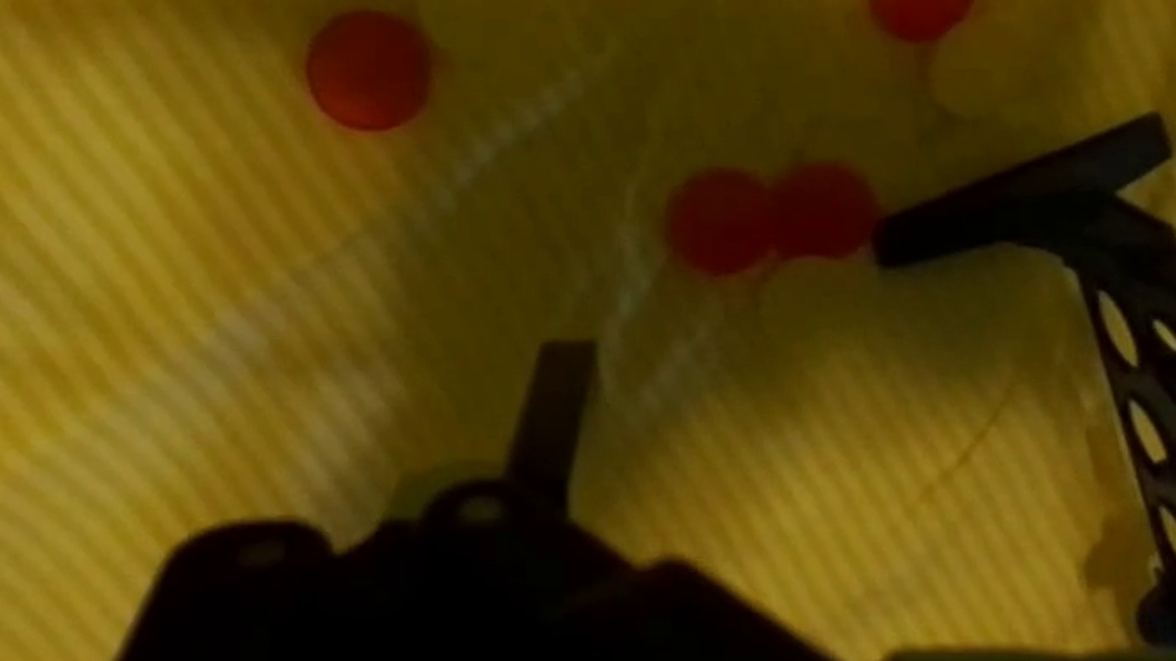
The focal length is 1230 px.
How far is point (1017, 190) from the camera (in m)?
0.378
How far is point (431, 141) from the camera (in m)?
0.341
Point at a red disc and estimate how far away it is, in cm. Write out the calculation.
Position in the image: (366, 66)
Endpoints: (306, 71), (430, 71)
Span in pixels = 430 − 306 = 124 px
Actual span ≈ 3.2 cm
Depth = focal length × actual span / span in pixels = 1230 × 3.2 / 124 = 31.7 cm
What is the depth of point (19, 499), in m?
0.333
